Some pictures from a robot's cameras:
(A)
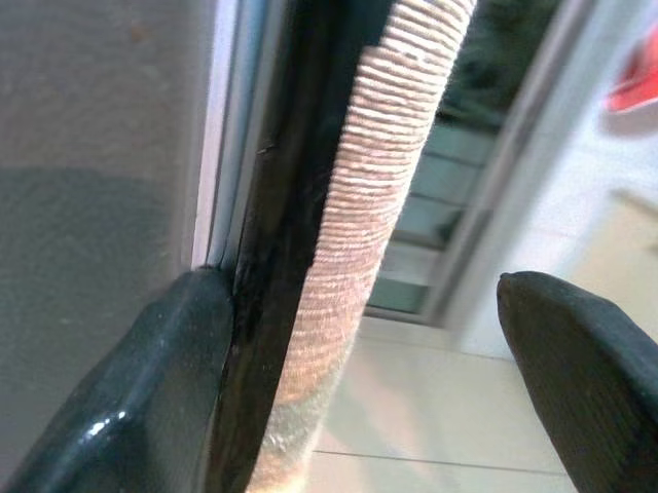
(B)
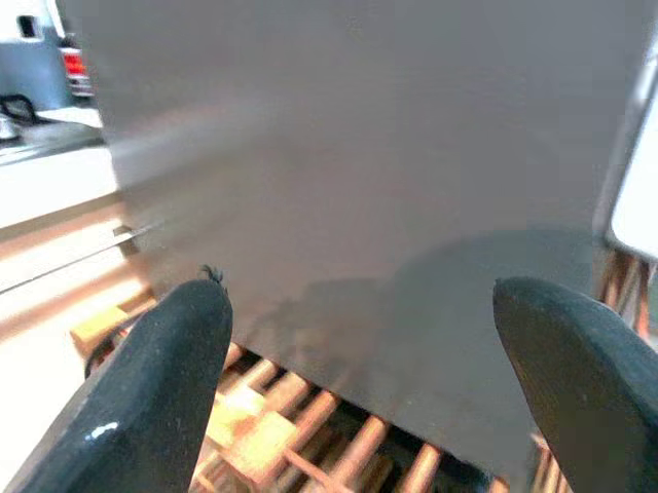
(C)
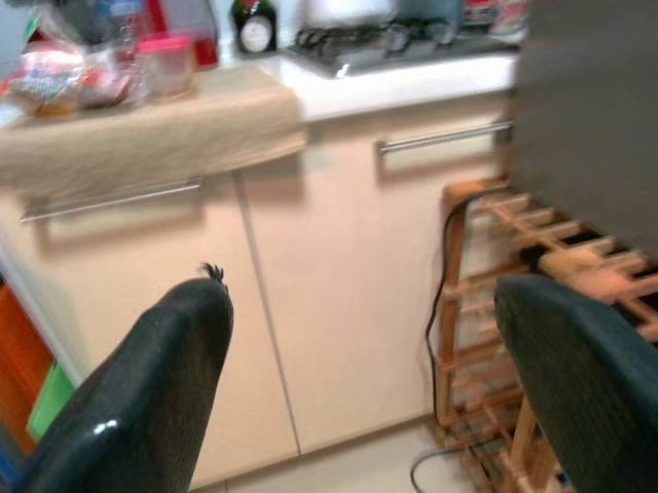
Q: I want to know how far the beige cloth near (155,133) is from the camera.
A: Approximately 18.5 inches.
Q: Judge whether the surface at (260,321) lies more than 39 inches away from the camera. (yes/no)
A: No.
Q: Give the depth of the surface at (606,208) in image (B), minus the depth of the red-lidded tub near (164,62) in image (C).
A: -12.7 inches.
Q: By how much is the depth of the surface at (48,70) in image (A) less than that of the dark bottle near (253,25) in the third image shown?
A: 31.1 inches.
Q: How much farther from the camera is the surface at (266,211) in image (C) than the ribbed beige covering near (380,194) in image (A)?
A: 19.0 inches.
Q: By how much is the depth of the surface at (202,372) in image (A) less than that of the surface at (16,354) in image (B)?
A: 12.7 inches.
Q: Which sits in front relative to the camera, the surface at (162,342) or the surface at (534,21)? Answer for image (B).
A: The surface at (162,342).
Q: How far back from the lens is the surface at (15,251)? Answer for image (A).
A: Approximately 3.6 inches.
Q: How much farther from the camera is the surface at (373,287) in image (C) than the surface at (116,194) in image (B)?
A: 9.9 inches.
